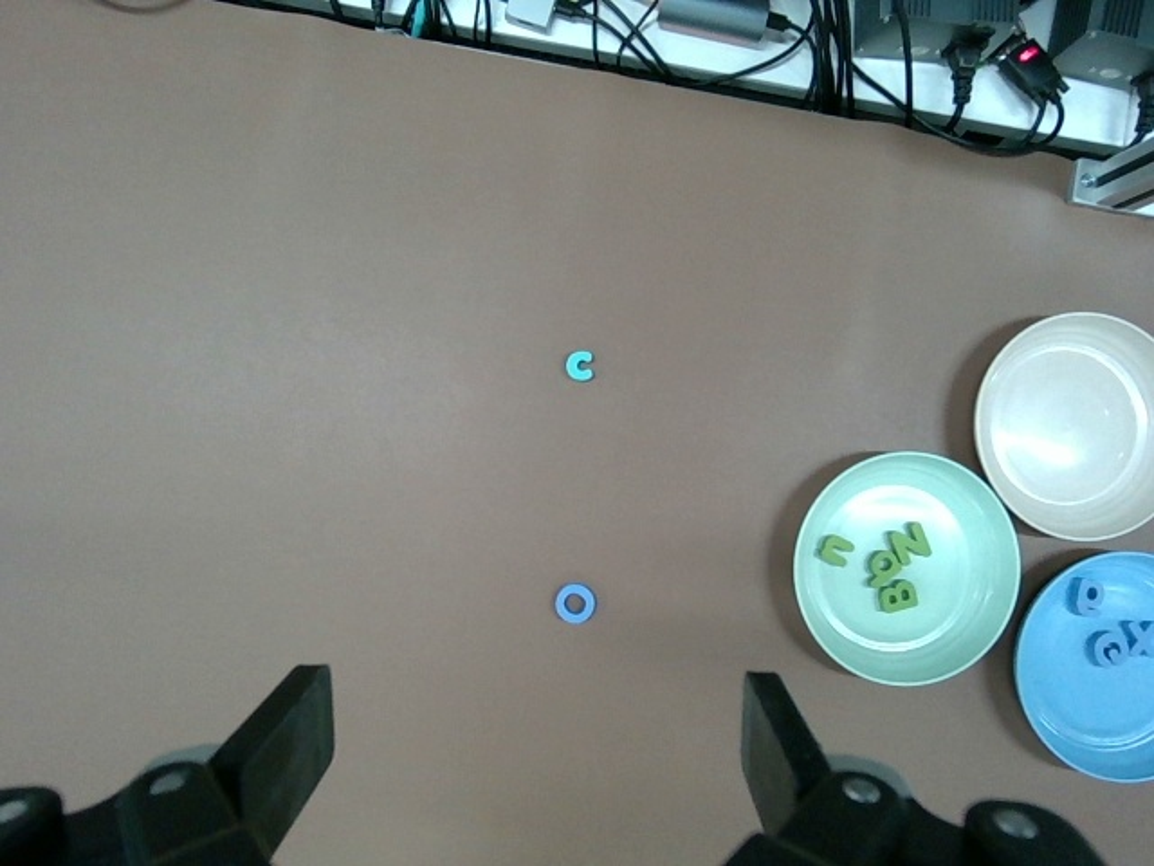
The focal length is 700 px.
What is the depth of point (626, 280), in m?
0.602
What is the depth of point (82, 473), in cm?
57.6
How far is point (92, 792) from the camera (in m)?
0.572
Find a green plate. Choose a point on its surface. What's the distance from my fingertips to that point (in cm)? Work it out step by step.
Where the fingertips would meet: at (538, 705), depth ≈ 16.4 cm
Green plate: at (907, 563), depth ≈ 60.2 cm
Ahead = object depth − fingertip depth = 60.2 − 16.4 = 43.8 cm
Right of the fingertips ≈ 29.2 cm
Down from the fingertips ≈ 4.4 cm
Distance = √(ahead² + right² + down²) = √(43.8² + 29.2² + 4.4²) = 52.8 cm
